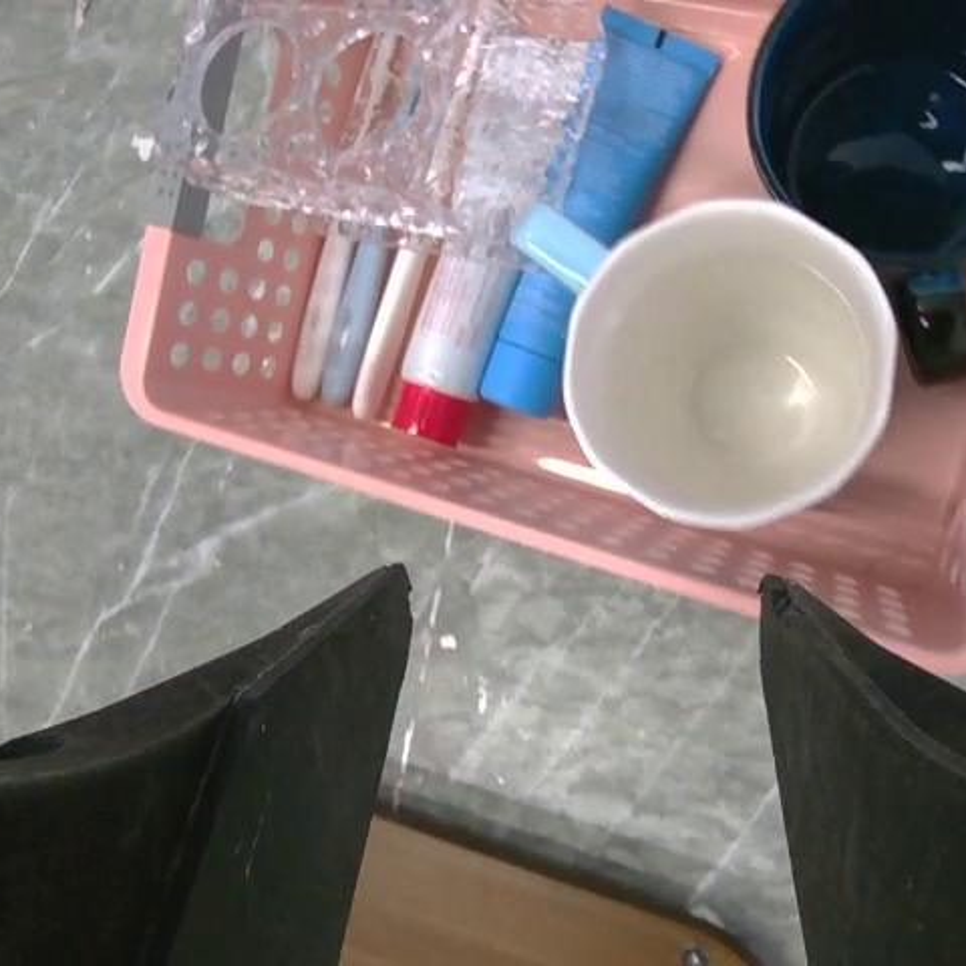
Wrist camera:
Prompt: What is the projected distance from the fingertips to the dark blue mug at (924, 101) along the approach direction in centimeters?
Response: 21.0

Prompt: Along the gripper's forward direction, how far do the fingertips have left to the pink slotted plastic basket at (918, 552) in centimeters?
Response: 10.1

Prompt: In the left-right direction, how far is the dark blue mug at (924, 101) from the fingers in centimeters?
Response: 11.3 to the right

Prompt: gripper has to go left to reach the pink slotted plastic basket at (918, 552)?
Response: No.

